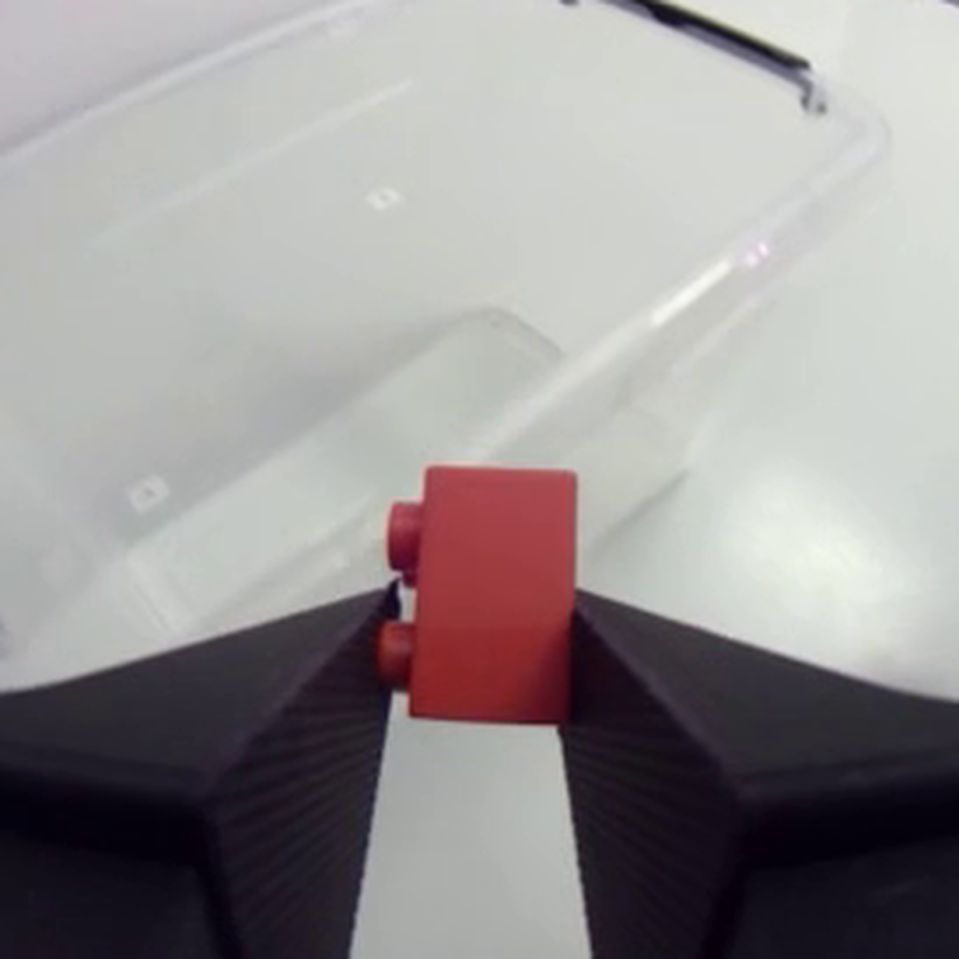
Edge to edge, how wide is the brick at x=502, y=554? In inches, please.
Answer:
around 0.8 in
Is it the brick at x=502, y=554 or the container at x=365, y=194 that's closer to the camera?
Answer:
the brick
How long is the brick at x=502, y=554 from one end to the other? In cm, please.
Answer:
around 3.4 cm
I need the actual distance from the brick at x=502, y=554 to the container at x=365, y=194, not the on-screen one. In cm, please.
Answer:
around 23.9 cm
